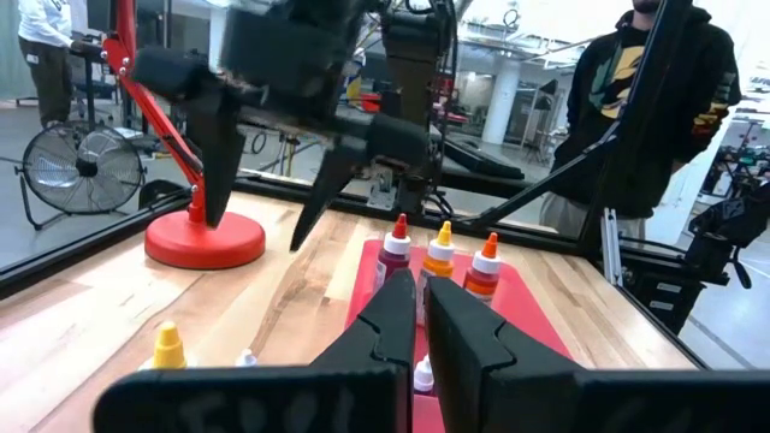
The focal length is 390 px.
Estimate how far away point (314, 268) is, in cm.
55.8
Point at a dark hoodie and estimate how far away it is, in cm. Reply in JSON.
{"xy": [699, 92], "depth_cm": 88.5}
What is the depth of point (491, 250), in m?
0.44
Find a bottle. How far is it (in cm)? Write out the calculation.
Pixel: (394, 253)
Edge pixels: (379, 252), (408, 255)
Size in the image = √((408 − 379)² + (255 − 252)²) = 29 px
Actual size ≈ 3.2 cm
Depth = focal length × actual size / size in the image = 390 × 3.2 / 29 = 43.0 cm
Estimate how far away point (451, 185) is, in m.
1.20
